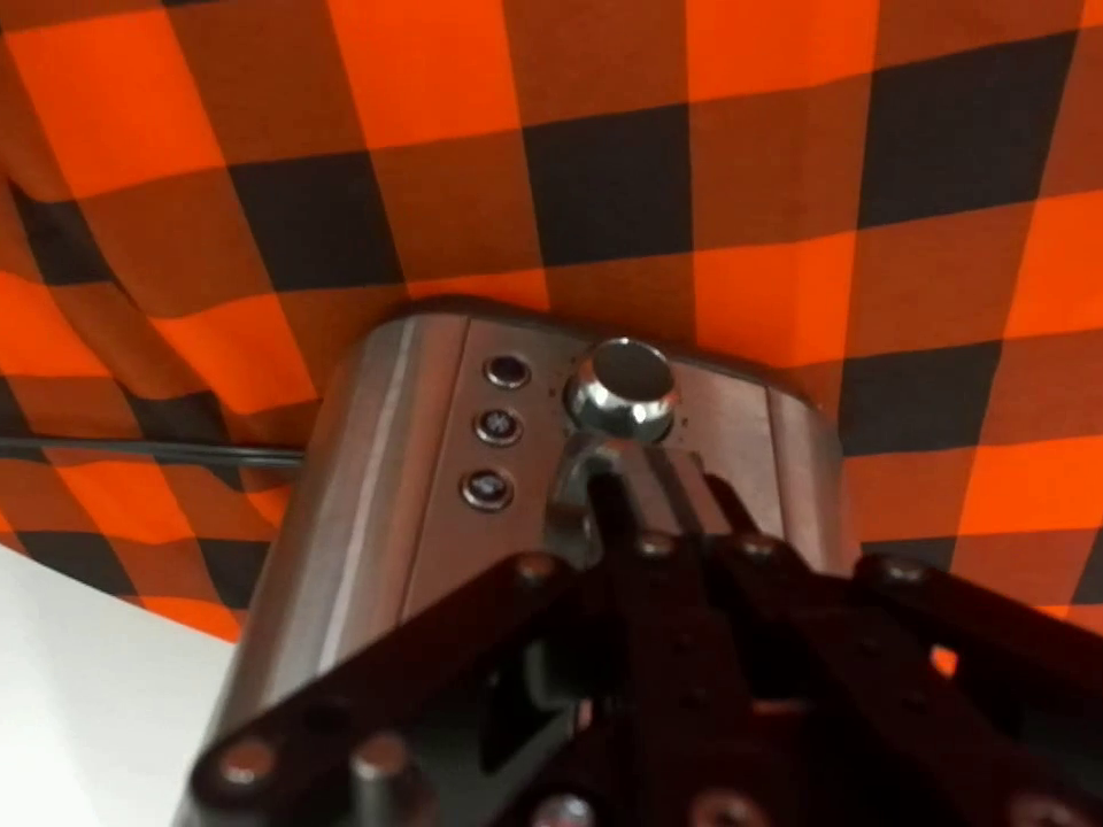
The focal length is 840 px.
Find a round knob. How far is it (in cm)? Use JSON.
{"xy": [624, 392], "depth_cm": 18.6}
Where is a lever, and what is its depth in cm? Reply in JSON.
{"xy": [572, 486], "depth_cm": 17.8}
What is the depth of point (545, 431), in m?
0.193
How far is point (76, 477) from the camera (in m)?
0.313
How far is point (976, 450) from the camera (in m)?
0.243
